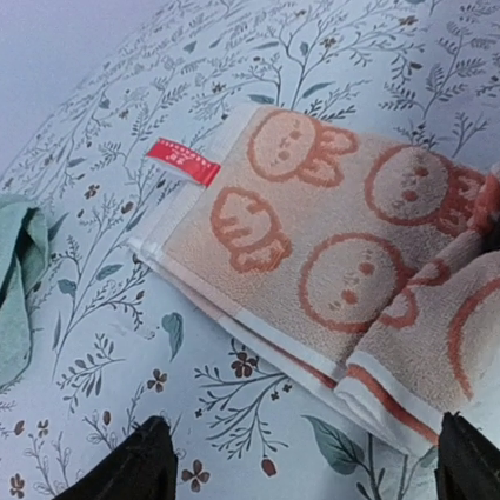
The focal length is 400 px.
Input: What's the left-right and up-down distance between where the gripper is pointing and the red tag at [171, 153]?
Output: 8.7 cm to the left, 3.0 cm up.
Input: Does the cloth at [128, 490] lie closer than 2 cm to the tips of the claw? Return a boolean.
Output: False
Input: pointing at the towel at [330, 242]: required horizontal and vertical move
Output: 1.1 cm to the right, 0.2 cm up.
Input: In gripper-forward terms, how far away is the towel at [330, 242] from the tips?
Output: Approximately 10.9 cm.
Input: The red tag at [171, 153] is how far from the camera?
Output: Approximately 24.5 cm.
